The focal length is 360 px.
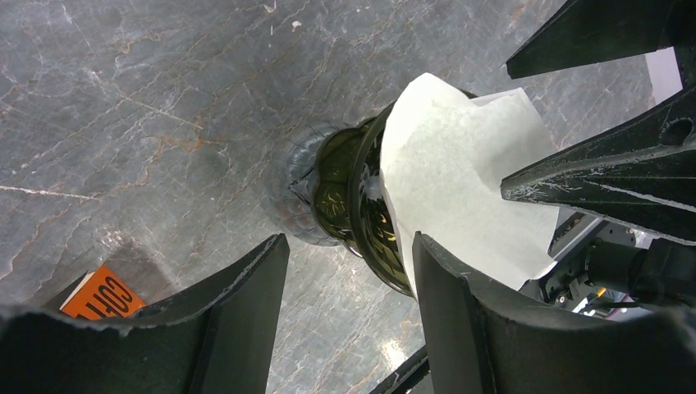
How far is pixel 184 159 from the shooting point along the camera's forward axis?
0.28 metres

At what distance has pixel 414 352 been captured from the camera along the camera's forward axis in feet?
1.28

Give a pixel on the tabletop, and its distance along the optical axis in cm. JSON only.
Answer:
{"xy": [123, 98], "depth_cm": 26.0}

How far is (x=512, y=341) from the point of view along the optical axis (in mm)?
58

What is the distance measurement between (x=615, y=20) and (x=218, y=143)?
0.27 m

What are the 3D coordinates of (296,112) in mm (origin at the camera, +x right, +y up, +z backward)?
(-51, 76, -316)

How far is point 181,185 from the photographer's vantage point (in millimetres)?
281

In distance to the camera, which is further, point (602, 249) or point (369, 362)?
point (602, 249)

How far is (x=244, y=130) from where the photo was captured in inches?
11.73

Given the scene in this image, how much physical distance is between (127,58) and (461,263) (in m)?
0.28

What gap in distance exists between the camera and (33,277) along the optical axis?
9.66 inches

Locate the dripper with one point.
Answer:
(361, 213)

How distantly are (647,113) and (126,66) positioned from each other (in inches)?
12.20

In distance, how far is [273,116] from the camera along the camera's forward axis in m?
0.31

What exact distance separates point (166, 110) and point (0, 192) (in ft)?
0.39

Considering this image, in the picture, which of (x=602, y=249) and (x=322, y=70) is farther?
(x=602, y=249)

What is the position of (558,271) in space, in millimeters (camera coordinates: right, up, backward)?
(272, -98, -468)

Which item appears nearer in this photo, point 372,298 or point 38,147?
point 38,147

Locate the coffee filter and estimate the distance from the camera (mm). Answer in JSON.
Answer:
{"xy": [460, 180], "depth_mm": 155}

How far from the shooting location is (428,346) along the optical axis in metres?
0.12
